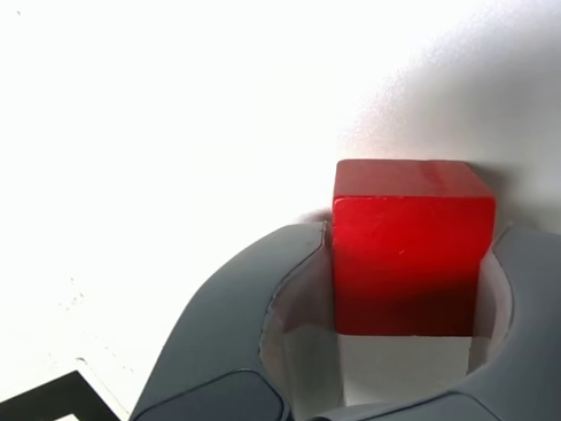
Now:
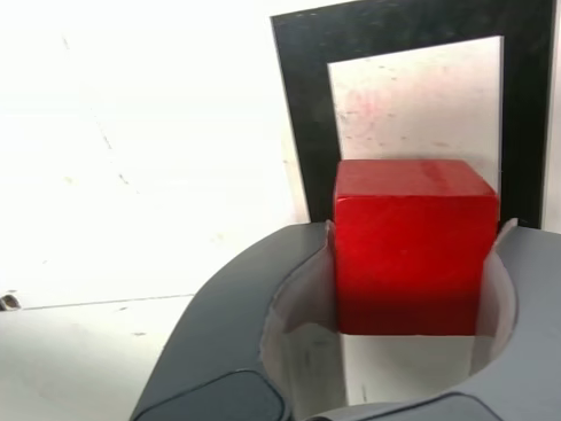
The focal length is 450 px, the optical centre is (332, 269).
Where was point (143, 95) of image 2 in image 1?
out of view
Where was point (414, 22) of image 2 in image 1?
[12, 419]
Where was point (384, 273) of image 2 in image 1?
moved
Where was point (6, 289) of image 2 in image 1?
out of view
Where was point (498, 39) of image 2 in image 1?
[73, 415]
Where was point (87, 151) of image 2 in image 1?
out of view
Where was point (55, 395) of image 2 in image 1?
out of view
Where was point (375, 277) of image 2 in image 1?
moved
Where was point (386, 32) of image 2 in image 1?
out of view
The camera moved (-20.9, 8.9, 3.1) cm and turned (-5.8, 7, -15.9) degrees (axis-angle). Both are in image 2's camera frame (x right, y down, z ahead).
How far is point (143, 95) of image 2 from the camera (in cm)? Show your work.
In image 1: out of view, so can't triangulate
Depth ≈ 17.5 cm
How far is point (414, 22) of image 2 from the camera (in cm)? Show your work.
In image 1: (12, 419)
Lens distortion: small
Corrected for the turn = (12, 419) rotated by (5.8, -7, 15.9) degrees = (-97, 275)
Shift in x = -97 - 414 = -511 px
Pixels from centre = -97 - 332 = -429 px
Depth = (focal length · move right - pixels from centre · move ahead) / shift = (450 · (-20.9) - (-429) · 3.1) / (-511) = (-9405 - (-1329.9)) / (-511) = -8075.1 / (-511) = 15.8 cm
